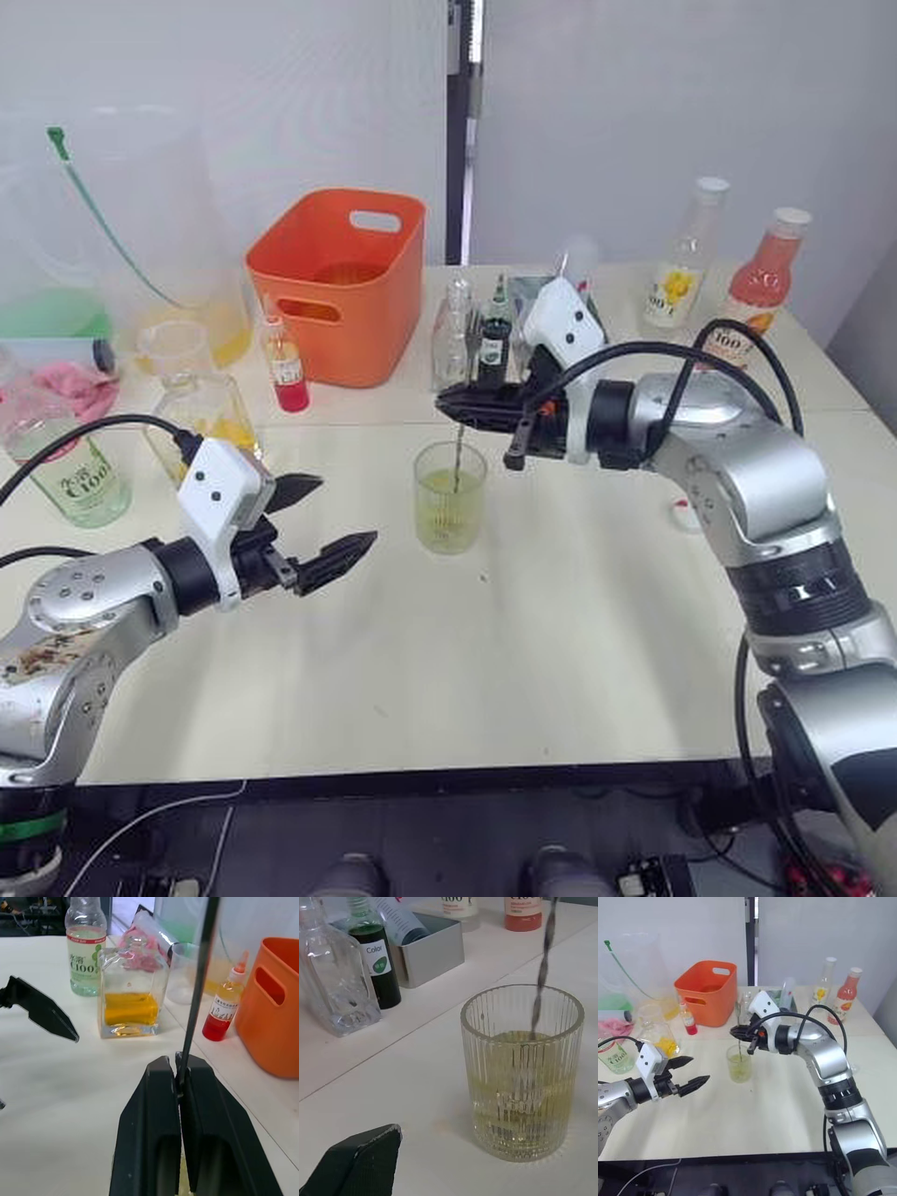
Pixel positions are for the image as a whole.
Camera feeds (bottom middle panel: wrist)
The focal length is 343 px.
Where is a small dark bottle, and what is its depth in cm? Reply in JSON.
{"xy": [373, 961], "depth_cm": 36.0}
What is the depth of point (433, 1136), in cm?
25.4
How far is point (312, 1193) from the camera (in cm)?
6.3
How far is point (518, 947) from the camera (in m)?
0.513
